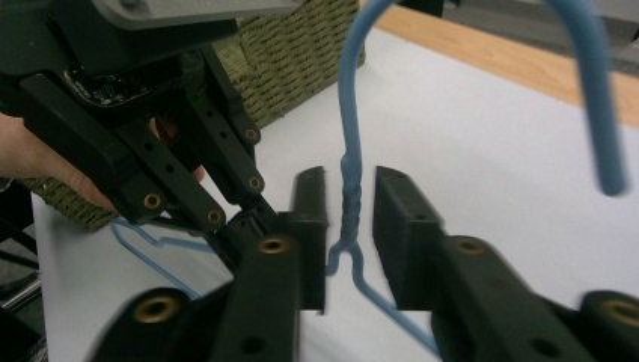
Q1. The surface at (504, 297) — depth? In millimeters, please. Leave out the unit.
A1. 54

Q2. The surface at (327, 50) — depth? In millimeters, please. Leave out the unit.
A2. 387

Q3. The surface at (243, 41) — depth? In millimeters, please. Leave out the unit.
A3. 329

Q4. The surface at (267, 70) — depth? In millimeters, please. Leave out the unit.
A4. 356

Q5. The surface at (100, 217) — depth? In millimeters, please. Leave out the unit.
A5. 331

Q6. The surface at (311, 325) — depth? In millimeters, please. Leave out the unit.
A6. 237

